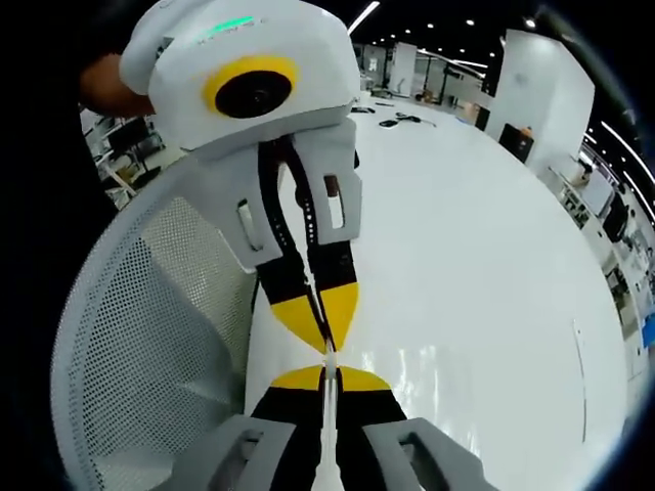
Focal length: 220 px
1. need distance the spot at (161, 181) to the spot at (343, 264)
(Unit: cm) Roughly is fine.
21 centimeters.
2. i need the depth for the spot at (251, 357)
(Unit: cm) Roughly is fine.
20 centimeters.
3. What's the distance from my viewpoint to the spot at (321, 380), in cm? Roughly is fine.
9 centimeters.
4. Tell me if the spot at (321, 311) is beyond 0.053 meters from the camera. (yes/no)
Yes.
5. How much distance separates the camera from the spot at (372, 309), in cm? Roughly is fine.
24 centimeters.
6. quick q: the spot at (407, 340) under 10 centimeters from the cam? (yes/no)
No.
